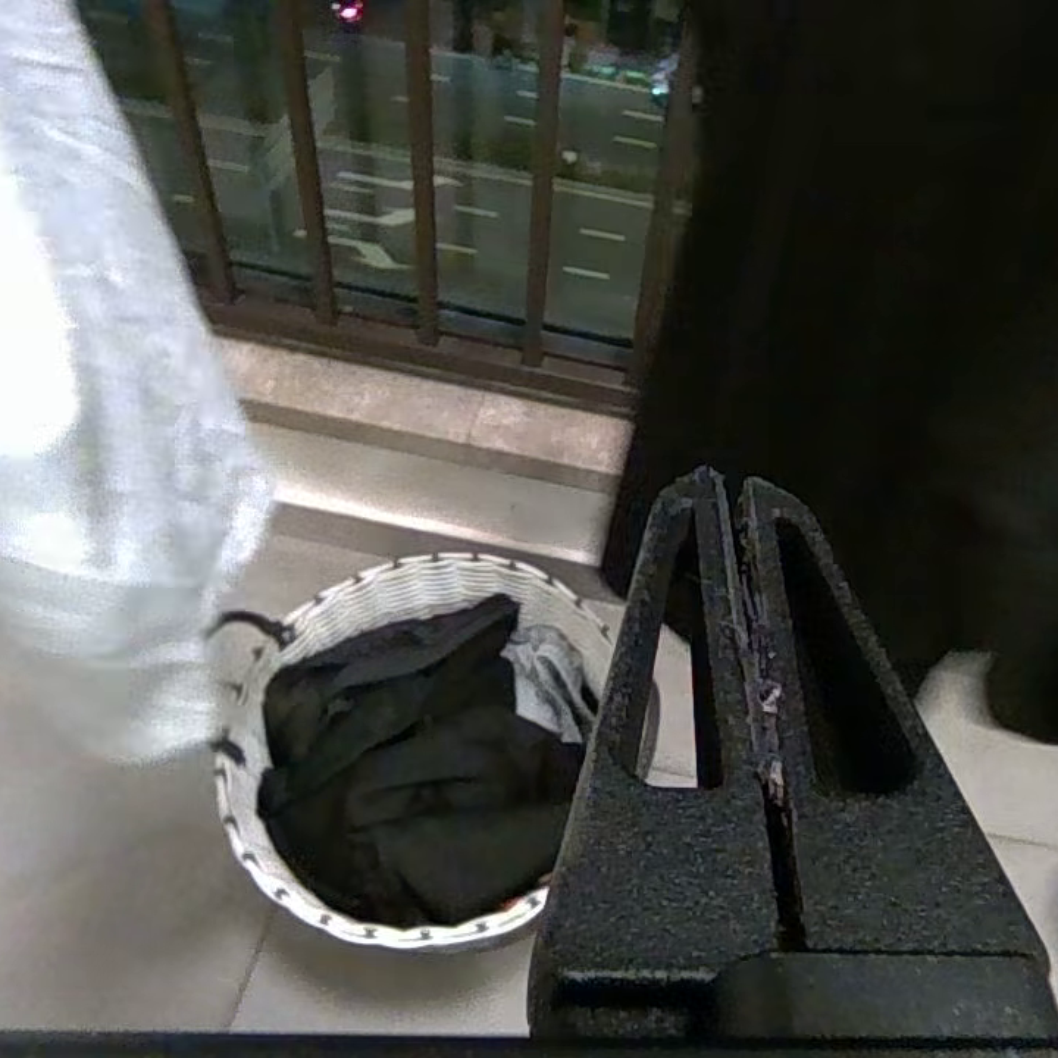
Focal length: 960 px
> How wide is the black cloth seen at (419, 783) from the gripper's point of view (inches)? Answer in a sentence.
The physical width of the black cloth seen at (419, 783) comes out to 9.6 inches.
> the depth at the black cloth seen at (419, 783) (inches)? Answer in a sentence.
The z-distance from the camera to the black cloth seen at (419, 783) is 32.2 inches.
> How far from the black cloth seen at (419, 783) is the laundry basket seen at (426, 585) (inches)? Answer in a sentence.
The actual distance between the laundry basket seen at (426, 585) and the black cloth seen at (419, 783) is close to 8.2 inches.
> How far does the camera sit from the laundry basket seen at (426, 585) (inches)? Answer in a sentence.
The distance from the camera to the laundry basket seen at (426, 585) is 37.2 inches.
